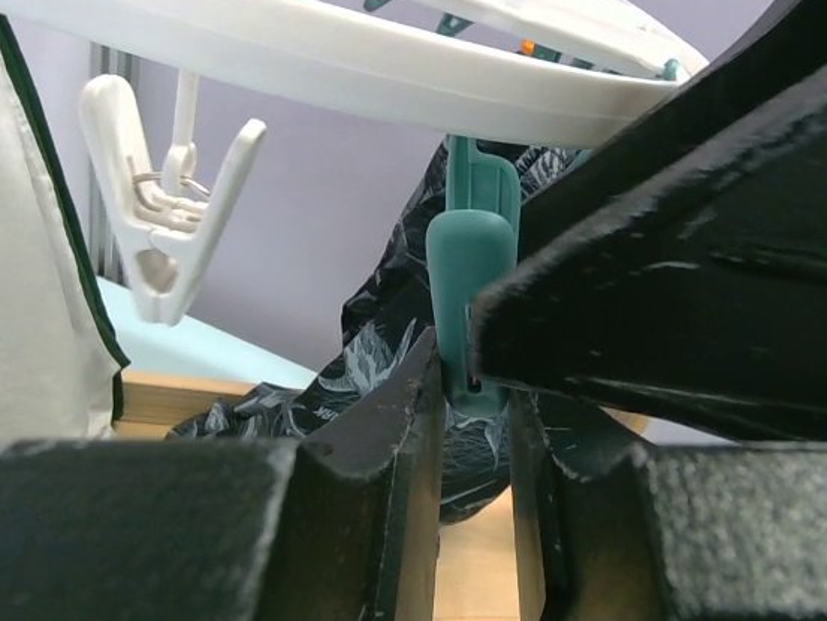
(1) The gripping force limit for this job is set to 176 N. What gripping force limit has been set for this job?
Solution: 176 N
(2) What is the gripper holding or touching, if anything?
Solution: A teal clothespin
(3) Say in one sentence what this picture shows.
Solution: A close-up view of a dark gripper at a peg on a white clip hanger, with a black patterned material behind it.
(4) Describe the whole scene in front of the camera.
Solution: A white plastic hanging rack with clothespins attached crosses the top of the view, with a white peg hanging on the left and a teal one near the middle. Dark gripper parts fill the right side and the bottom. Behind them are a crumpled black patterned bag or cloth, a light wooden surface, a pale fabric item with dark green edging and a plain light wall.
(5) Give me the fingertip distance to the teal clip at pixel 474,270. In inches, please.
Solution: From the fingertips, the distance to the teal clip at pixel 474,270 comes to 1.4 in.
